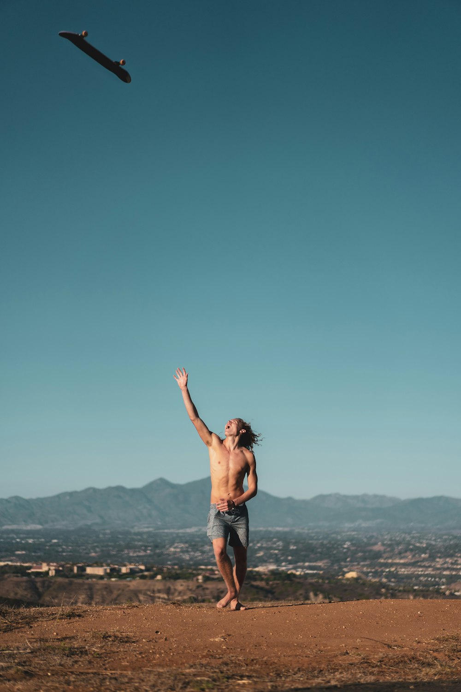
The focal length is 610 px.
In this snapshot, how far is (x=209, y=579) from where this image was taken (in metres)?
39.7

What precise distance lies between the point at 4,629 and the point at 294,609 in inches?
161

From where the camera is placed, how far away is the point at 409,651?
21.4ft

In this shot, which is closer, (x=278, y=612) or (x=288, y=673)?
(x=288, y=673)

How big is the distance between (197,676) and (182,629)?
7.56ft

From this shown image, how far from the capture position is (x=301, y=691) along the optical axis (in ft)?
15.4

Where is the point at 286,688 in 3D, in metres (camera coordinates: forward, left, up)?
(4.79, -0.44, -2.69)

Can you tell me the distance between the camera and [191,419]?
936 centimetres

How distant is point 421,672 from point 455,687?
0.61 metres

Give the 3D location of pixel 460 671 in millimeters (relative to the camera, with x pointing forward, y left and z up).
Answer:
(5602, -2118, -2991)

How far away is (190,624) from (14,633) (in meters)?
2.10

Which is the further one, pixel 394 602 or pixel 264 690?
pixel 394 602

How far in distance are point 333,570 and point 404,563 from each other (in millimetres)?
13369

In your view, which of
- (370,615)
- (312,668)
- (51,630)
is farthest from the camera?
(370,615)

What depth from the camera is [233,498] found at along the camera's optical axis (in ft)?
29.3

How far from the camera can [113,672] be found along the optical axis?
5.13m

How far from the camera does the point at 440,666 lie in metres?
5.76

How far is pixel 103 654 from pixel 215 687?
5.34ft

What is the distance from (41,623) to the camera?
25.3ft

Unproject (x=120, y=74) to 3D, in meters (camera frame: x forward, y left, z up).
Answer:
(9.09, 1.65, 4.05)

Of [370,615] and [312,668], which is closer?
[312,668]

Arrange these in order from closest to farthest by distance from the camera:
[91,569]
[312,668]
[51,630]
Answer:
[312,668], [51,630], [91,569]

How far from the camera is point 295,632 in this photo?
7.30m
